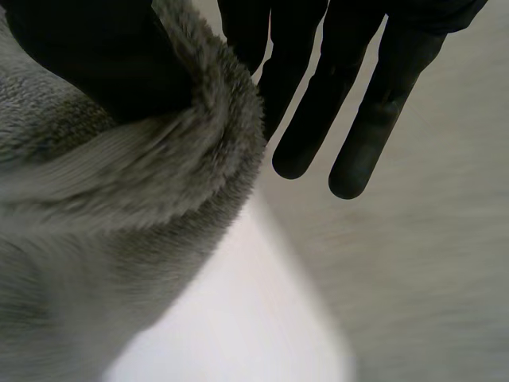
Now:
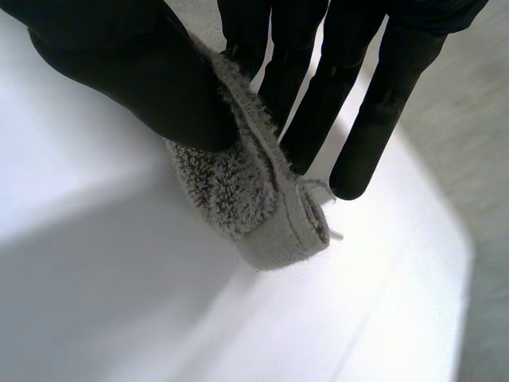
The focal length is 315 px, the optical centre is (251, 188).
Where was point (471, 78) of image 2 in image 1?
[321, 225]
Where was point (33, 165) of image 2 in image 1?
out of view
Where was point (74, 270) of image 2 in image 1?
out of view
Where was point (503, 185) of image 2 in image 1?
[351, 313]
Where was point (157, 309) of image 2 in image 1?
out of view
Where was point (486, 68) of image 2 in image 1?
[331, 219]
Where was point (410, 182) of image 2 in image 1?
[278, 316]
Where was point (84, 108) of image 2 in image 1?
out of view
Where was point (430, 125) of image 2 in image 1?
[294, 259]
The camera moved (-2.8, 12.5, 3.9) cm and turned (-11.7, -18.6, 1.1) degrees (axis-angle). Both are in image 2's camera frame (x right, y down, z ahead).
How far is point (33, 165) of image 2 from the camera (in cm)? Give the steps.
Same point in image 1: out of view, so can't triangulate
Depth ≈ 17.0 cm
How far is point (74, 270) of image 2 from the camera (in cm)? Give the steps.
Same point in image 1: out of view, so can't triangulate
Depth ≈ 16.3 cm
